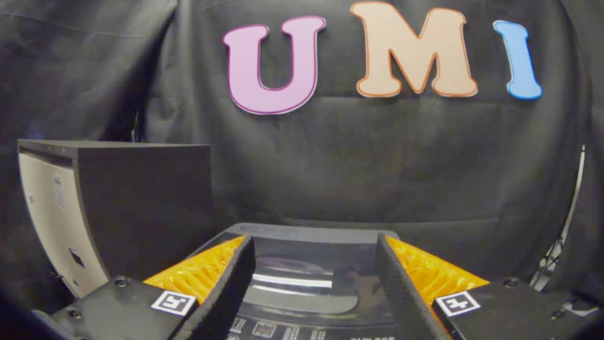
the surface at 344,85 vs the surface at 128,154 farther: The surface at 344,85.
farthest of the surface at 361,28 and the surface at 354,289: The surface at 361,28.
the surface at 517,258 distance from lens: 0.583 meters.
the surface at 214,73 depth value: 0.676 meters.
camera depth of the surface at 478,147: 0.547 meters.
